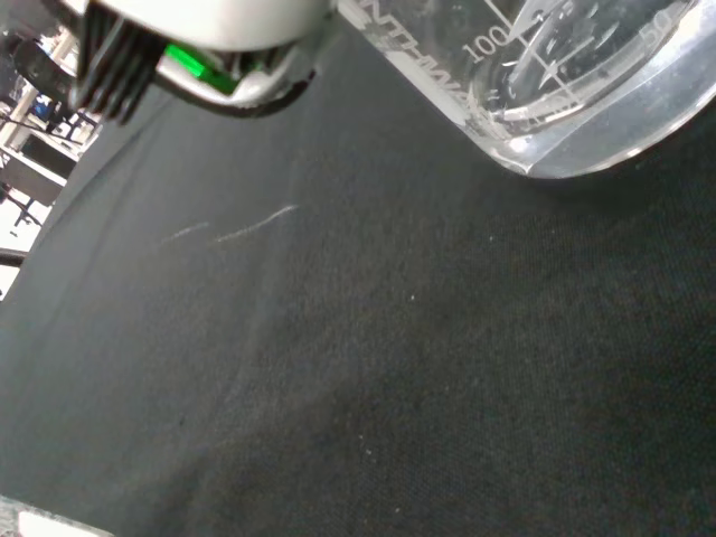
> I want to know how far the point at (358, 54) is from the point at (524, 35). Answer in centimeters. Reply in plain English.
Going straight from the point at (358, 54) to the point at (524, 35) covers 16.3 cm.
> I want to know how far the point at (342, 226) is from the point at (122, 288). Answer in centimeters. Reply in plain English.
Going straight from the point at (342, 226) to the point at (122, 288) covers 18.9 cm.
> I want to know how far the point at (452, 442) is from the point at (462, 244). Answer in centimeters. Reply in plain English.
Going straight from the point at (452, 442) to the point at (462, 244) covers 4.9 cm.
